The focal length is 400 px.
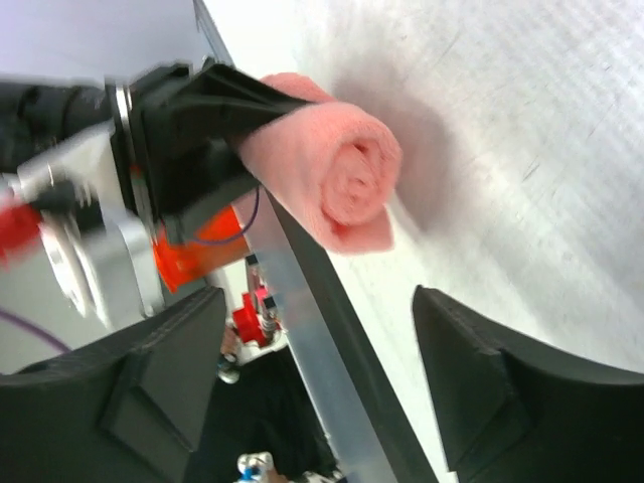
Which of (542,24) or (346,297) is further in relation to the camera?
(346,297)

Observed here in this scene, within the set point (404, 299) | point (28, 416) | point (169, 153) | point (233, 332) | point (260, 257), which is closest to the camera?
point (28, 416)

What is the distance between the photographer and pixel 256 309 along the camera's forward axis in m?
1.176

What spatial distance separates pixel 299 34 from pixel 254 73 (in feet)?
0.582

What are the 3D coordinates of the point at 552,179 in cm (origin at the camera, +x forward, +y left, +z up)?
(14.9, -8.8, 2.3)

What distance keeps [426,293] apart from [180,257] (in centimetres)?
131.3

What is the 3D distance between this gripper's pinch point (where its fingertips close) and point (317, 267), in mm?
346

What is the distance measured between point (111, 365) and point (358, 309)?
0.341m

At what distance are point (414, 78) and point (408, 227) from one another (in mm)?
94

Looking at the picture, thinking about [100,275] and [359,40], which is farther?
[359,40]

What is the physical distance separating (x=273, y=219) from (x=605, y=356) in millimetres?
538

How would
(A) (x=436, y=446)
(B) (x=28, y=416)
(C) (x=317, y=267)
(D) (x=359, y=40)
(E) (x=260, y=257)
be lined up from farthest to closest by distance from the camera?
(E) (x=260, y=257) > (C) (x=317, y=267) > (A) (x=436, y=446) > (D) (x=359, y=40) > (B) (x=28, y=416)

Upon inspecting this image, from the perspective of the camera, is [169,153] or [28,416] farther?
[169,153]

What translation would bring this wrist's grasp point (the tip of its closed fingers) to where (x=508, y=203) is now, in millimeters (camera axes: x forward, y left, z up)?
(23, -86, 35)

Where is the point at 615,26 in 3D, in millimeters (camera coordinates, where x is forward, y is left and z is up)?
(114, -86, 62)

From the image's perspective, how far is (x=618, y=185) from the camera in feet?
0.415

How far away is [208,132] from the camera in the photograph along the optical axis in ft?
0.653

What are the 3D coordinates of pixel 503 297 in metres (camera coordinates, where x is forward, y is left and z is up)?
(0.196, -0.091, -0.028)

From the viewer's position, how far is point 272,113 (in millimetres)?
218

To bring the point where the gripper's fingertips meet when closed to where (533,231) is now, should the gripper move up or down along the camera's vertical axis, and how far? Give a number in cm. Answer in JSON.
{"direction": "up", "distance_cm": 2.2}

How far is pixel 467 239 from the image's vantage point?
0.207m

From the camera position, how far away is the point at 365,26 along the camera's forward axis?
0.756ft

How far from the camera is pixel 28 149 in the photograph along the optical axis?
200 mm

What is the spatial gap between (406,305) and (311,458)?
0.952 m

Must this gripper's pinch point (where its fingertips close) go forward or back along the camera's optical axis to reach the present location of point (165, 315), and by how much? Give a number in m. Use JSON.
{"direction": "back", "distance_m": 0.041}

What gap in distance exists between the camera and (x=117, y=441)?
2.75 inches

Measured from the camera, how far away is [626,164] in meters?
0.122
